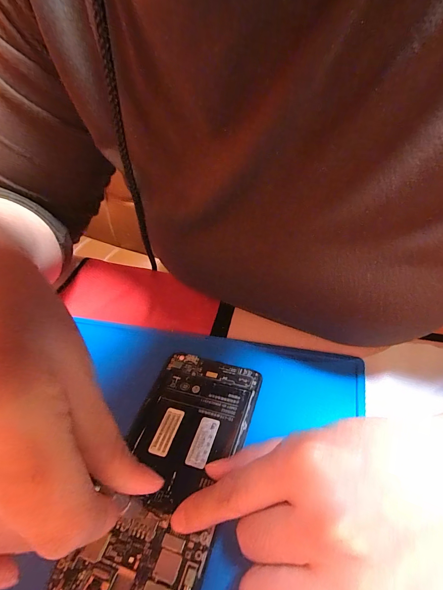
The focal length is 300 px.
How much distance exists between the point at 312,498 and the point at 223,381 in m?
0.117

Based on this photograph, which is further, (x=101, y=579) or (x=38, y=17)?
(x=38, y=17)

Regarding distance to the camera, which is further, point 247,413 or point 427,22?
point 247,413

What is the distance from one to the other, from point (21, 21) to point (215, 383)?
248 mm

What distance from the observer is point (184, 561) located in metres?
0.139

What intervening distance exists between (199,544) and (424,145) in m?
0.208

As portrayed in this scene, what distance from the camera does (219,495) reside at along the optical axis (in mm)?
134

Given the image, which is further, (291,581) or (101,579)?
(101,579)

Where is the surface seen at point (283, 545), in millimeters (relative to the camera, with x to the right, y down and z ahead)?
(24, 96, 105)

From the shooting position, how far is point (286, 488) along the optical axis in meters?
0.108

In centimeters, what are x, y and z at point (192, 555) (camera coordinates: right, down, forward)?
(-1.4, 13.1, 14.0)

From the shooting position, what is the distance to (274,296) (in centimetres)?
24.5

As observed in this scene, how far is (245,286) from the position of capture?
25.0 centimetres

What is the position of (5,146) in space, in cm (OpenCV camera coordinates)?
(-15.9, -10.8, 24.9)

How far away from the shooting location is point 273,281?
23.9cm

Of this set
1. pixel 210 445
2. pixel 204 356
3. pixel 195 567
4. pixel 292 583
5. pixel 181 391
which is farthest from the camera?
pixel 204 356

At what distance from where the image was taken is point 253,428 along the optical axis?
0.631ft

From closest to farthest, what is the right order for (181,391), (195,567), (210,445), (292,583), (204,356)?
(292,583), (195,567), (210,445), (181,391), (204,356)

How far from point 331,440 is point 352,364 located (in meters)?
0.111

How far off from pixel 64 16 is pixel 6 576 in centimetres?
26.7

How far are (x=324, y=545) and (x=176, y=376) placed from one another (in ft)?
0.479

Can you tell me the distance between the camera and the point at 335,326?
0.727 ft

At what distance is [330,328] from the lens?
22.5 centimetres
